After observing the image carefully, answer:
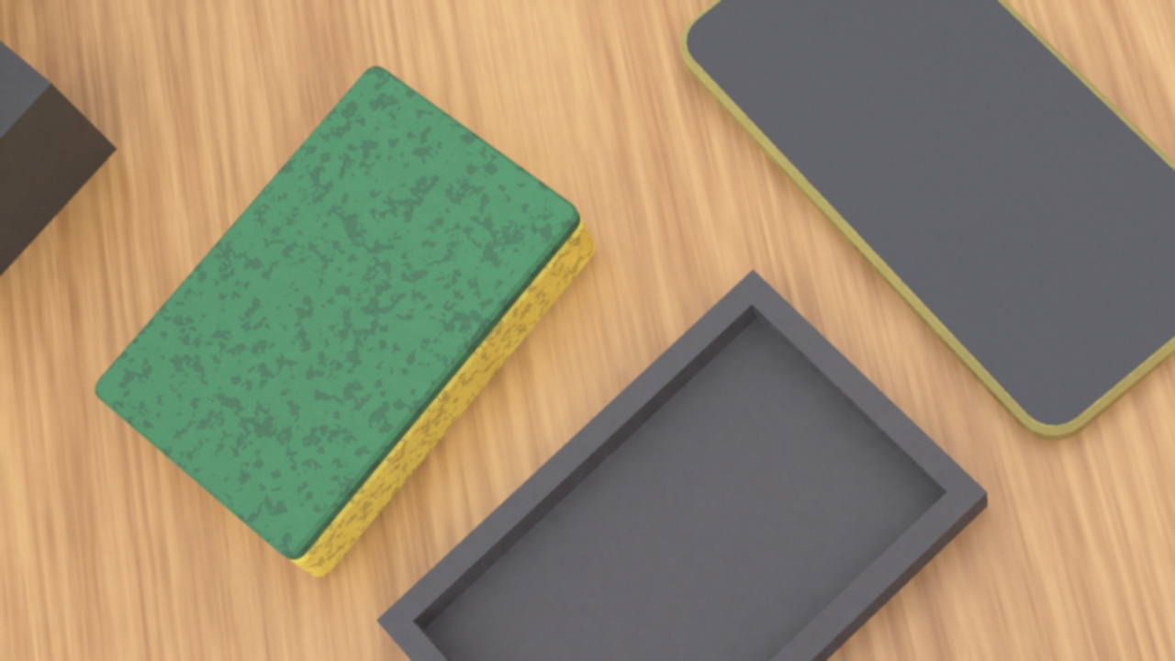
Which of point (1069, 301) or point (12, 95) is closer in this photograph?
point (1069, 301)

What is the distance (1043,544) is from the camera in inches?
19.34

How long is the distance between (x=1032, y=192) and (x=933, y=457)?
0.074 meters

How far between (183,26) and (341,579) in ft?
0.560

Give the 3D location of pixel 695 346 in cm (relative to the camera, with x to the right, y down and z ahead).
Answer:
(2.7, 0.4, 51.0)

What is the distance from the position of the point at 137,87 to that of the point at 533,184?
13.4 centimetres

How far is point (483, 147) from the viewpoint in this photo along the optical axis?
1.719ft

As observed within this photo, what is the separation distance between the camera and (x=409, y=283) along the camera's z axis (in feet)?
1.692

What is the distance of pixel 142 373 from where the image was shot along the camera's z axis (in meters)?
0.522

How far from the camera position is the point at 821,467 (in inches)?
19.86

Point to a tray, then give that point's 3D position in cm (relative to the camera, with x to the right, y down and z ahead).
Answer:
[704, 513], at (2.9, 4.5, 50.6)

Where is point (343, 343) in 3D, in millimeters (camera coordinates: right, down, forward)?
(-61, 3, 514)

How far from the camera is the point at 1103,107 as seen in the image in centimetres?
51.5

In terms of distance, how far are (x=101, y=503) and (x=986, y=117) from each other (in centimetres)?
25.1

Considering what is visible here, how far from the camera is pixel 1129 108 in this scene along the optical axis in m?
0.522

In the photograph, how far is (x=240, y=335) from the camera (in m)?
0.520

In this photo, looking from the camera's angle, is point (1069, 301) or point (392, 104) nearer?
point (1069, 301)
